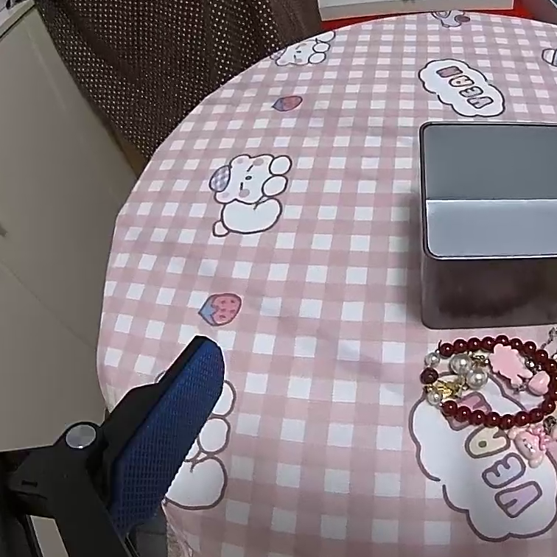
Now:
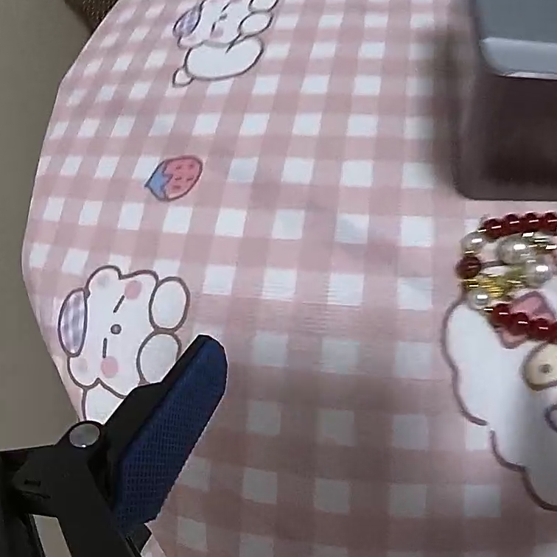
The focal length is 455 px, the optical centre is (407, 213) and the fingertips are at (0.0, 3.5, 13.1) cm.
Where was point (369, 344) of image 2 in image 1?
[360, 427]
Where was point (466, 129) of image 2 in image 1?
[424, 285]
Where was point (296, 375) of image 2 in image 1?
[310, 446]
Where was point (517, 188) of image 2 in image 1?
[466, 319]
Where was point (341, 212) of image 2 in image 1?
[341, 339]
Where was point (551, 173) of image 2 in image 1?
[491, 308]
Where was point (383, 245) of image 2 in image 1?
[370, 362]
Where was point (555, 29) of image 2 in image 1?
[503, 189]
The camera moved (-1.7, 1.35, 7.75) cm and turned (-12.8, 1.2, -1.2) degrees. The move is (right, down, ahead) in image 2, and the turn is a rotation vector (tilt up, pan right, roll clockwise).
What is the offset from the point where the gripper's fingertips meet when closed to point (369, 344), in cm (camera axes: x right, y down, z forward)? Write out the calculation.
In image 1: (360, 427)
Lens distortion: too large to triangulate
Depth ≈ 14.8 cm
Right of the camera ≈ -1.3 cm
Down from the camera ≈ 4.4 cm
Offset = (right, down, depth) - fingertips = (-1.3, 4.4, 14.8) - (0.0, 3.5, 13.1) = (-1.3, 0.9, 1.7) cm
Between the fingers? maybe
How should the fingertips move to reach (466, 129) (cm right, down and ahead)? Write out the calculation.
In image 1: (424, 285)
Lens distortion: small
Without the rotation = (424, 285) rotated by (12.8, -1.2, 1.2) degrees = (414, 183)
Disparity in y = 183 - 129 = 54 px
Pixels from centre = 183 - 213 = -30 px
Depth = (focal length × move down - pixels from centre × move ahead) / disparity = (455 × 1.35 - (-30) × 7.75) / 54 = (614.25 - (-232.5)) / 54 = 846.75 / 54 = 15.7 cm
Right of the camera = (x - centre x) × depth / focal length = (466 - 407) × 15.7 / 455 = 2.0 cm
Down from the camera = (y - centre y) × depth / focal length = (129 - 213) × 15.7 / 455 = -2.9 cm
Offset = (right, down, depth) - fingertips = (2.0, -2.9, 15.7) - (0.0, 3.5, 13.1) = (2.0, -6.4, 2.6) cm
Between the fingers? no
